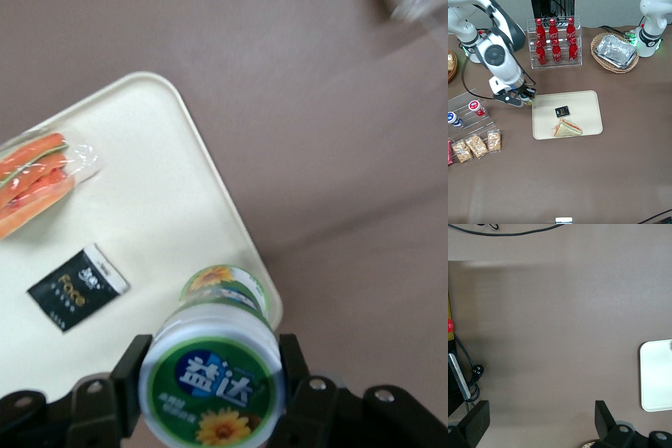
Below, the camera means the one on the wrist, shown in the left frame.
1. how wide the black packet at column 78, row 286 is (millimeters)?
I'd put it at 53 mm.
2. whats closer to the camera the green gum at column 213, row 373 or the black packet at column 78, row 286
That's the green gum.
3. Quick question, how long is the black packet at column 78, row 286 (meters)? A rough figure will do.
0.07 m end to end.
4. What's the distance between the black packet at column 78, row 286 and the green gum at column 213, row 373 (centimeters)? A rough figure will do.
It's about 24 cm.
